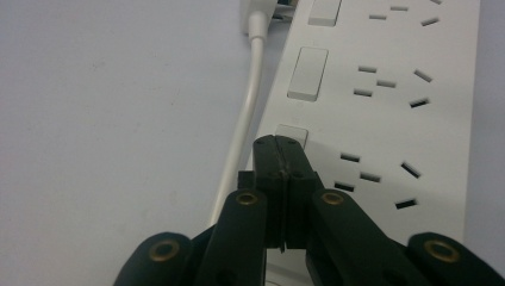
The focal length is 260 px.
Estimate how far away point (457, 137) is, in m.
0.10
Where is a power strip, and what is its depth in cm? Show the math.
Location: (371, 99)
Edge pixels: (265, 109), (469, 124)
Apparent span = √((469 − 265)² + (124 − 109)²) = 205 px
Actual span ≈ 8.4 cm
Distance = focal length × actual span ÷ apparent span = 260 × 8.4 ÷ 205 = 10.7 cm
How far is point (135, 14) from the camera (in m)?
0.20
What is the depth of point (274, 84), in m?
0.13
